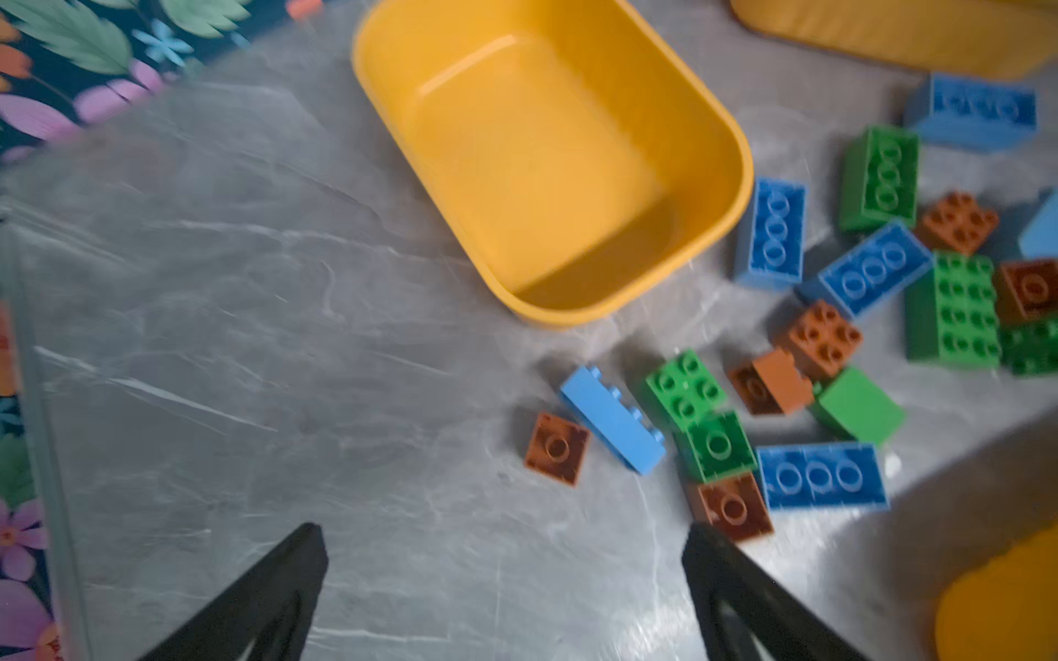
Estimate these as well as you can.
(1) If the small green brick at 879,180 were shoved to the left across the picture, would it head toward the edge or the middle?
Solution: The middle
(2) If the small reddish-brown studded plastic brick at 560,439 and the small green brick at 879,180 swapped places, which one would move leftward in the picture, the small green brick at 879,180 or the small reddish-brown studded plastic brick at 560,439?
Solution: The small green brick
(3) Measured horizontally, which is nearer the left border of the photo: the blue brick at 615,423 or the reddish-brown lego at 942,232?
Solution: The blue brick
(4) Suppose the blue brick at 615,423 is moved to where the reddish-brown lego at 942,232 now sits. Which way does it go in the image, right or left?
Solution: Right
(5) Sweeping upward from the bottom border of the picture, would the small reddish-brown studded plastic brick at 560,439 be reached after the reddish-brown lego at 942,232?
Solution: No
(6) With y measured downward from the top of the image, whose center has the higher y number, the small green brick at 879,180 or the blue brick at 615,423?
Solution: The blue brick
